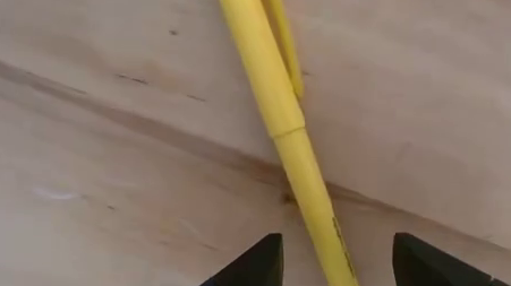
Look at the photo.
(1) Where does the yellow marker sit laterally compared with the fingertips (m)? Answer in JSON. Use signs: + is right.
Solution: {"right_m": -0.022}
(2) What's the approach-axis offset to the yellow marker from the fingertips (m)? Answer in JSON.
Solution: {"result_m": 0.014}
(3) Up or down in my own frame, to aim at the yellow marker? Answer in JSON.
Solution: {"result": "up"}
